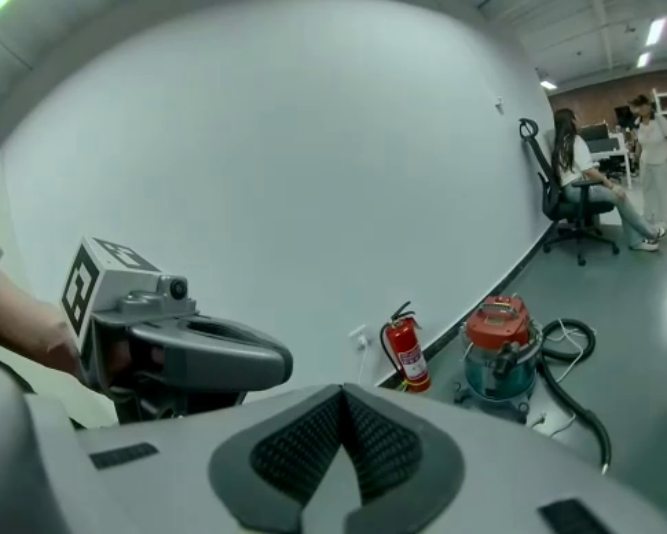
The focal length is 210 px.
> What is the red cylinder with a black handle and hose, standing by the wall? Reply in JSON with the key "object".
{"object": "fire extinguisher"}
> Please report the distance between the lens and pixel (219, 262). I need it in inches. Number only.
27.5
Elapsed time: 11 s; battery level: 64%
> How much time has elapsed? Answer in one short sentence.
The elapsed time is 11 s.
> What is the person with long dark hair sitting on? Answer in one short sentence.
The person is sitting on a black office chair.
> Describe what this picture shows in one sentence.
A wide-angle view past a dark gripper shows an indoor space with a pale wall, a fire extinguisher, a vacuum cleaner, a hand holding another gripper device, and two people in the background.
